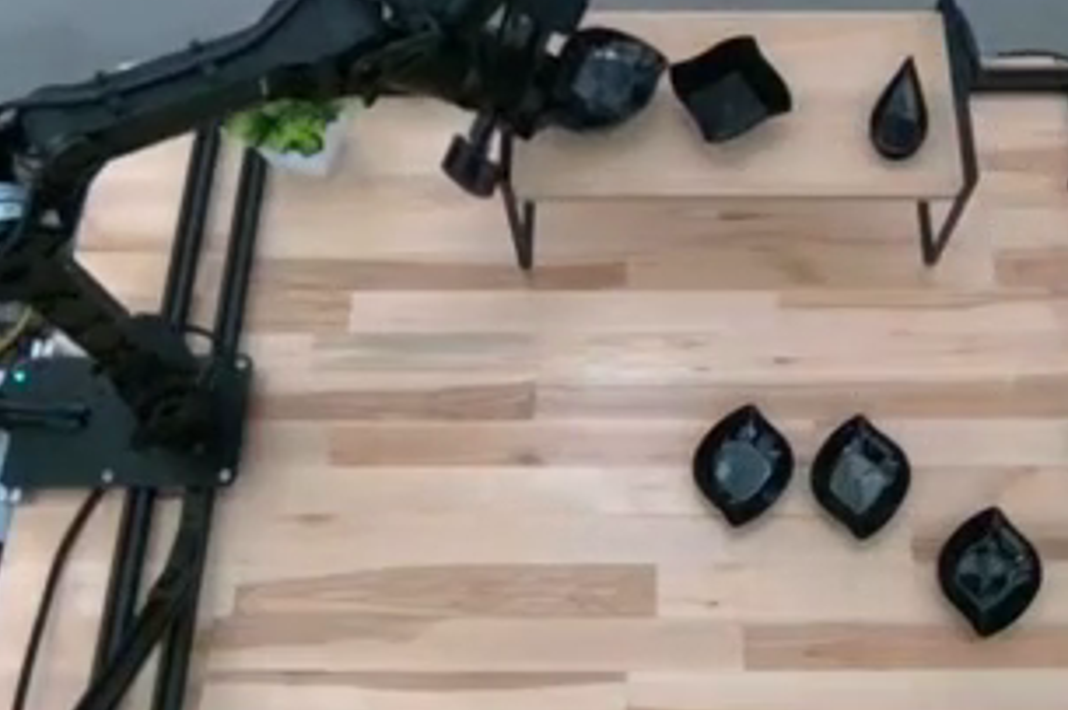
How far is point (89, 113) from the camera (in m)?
0.673
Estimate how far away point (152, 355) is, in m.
0.887
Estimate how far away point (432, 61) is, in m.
0.802
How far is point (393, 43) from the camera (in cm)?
74.7
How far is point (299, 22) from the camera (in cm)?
73.4
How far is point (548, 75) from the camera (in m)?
0.901
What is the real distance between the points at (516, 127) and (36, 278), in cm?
35.9
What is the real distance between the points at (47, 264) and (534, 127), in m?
0.364
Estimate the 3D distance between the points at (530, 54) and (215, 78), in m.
0.262
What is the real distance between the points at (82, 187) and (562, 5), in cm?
36.2
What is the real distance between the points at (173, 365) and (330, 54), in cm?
33.7
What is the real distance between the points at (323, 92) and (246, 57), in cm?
5.4
